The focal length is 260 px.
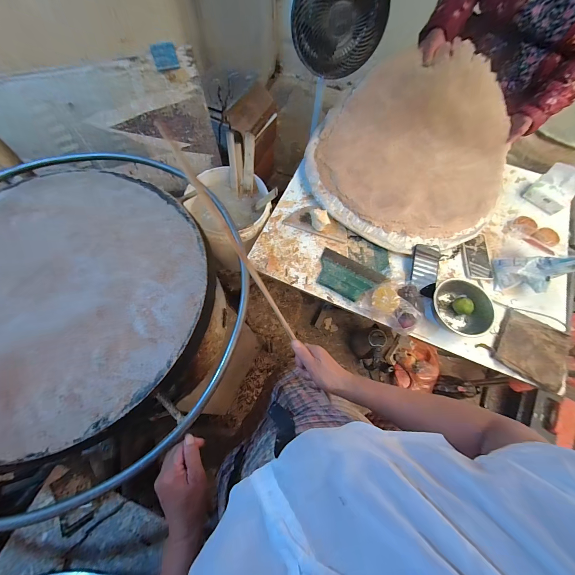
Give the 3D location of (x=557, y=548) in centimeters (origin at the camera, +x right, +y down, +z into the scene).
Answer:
(15.4, 14.8, 14.6)

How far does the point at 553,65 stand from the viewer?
82.0 cm

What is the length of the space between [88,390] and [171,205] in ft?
1.428

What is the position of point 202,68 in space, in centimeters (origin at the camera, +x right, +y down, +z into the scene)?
(-45.6, -117.1, 137.0)

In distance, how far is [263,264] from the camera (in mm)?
788

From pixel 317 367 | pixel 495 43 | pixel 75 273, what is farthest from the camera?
pixel 495 43

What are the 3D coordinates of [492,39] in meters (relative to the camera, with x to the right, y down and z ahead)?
(0.693, -0.838, 0.867)

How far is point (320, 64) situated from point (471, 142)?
56.1 cm

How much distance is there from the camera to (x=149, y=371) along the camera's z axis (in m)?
0.495

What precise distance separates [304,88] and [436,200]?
1.870 metres

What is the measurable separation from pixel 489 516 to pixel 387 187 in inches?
34.72

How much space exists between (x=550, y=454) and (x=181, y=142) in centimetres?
115.2

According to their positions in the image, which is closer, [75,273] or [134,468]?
[134,468]

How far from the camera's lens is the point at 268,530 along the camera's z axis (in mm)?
226

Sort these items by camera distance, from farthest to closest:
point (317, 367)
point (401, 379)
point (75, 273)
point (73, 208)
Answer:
point (401, 379), point (73, 208), point (75, 273), point (317, 367)

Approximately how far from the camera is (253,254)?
2.625ft

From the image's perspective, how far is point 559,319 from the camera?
0.734 meters

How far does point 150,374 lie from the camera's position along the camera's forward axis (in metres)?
0.493

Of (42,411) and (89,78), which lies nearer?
(42,411)

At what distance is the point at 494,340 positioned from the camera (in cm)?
72.3

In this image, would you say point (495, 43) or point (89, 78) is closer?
point (89, 78)

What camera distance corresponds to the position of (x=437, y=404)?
1.176 feet

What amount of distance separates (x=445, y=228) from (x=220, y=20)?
5.548 feet
